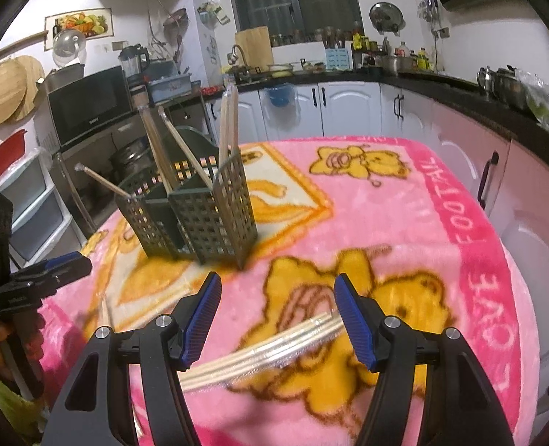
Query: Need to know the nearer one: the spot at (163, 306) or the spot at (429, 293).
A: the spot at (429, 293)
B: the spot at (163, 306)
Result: A
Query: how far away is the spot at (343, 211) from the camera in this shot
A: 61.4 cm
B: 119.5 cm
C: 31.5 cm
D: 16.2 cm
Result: C
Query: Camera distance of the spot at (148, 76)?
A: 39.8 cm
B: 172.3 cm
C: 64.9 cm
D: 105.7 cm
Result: D
